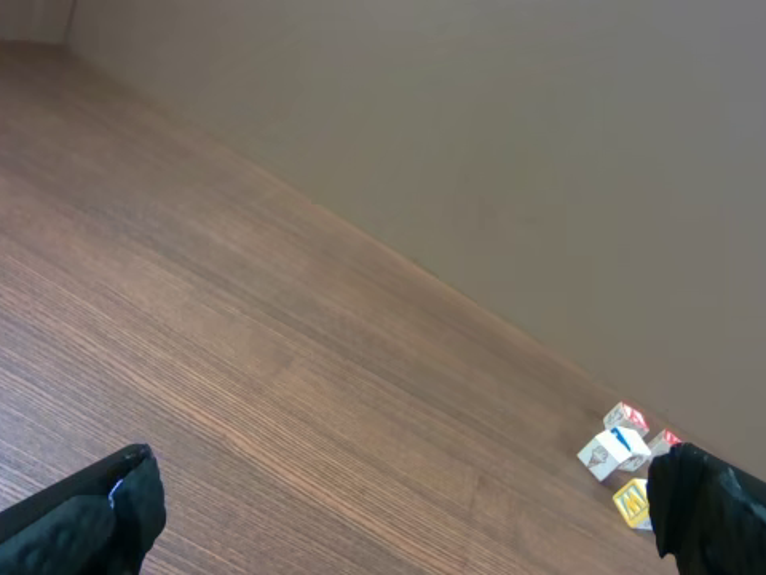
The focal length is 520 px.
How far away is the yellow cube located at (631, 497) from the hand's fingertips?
0.422 m
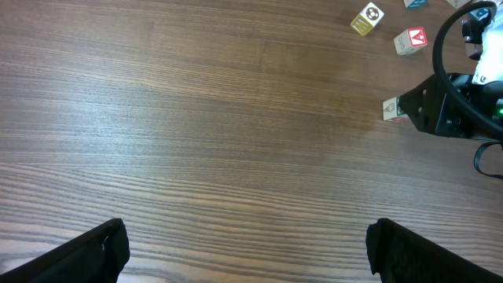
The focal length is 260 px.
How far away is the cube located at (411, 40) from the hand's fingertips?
0.430 m
